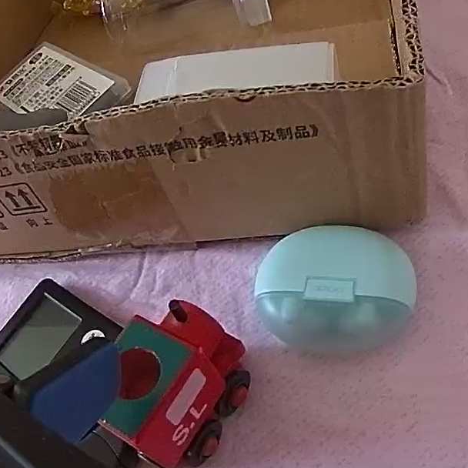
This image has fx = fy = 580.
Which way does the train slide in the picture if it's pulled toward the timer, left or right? left
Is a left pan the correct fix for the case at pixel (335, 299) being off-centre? no
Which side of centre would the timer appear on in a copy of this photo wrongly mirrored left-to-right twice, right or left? left
